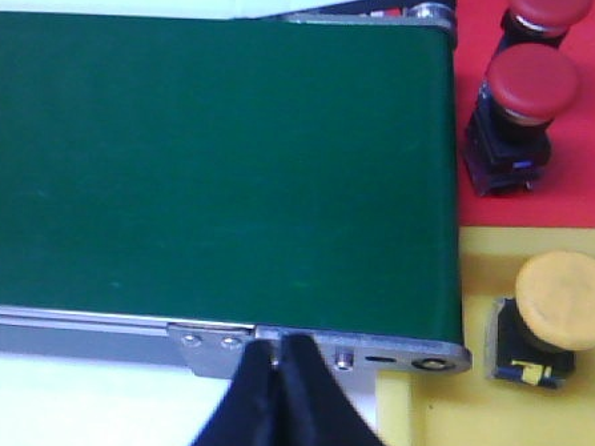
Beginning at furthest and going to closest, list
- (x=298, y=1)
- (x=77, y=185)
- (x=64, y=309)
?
(x=298, y=1), (x=77, y=185), (x=64, y=309)

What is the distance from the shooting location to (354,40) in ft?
0.996

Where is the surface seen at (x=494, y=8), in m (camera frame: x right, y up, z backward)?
(0.119, 0.129, -0.400)

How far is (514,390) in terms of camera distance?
0.301m

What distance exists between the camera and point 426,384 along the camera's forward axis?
30.3cm

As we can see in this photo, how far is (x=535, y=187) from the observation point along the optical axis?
342mm

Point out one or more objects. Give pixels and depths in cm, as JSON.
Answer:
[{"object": "yellow tray", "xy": [451, 441], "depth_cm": 29.2}]

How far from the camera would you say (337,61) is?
0.299 meters

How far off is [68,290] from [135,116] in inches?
3.26

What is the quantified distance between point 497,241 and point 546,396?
71mm

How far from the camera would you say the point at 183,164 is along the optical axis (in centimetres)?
27.7

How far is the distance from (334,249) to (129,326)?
0.085 meters

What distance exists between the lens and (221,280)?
0.254 metres

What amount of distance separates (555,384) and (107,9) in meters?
0.331

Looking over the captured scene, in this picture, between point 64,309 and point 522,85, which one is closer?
point 64,309

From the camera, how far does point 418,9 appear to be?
313 mm

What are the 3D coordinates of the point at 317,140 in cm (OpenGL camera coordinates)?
(0.9, 3.5, -28.1)

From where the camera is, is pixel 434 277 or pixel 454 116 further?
pixel 454 116
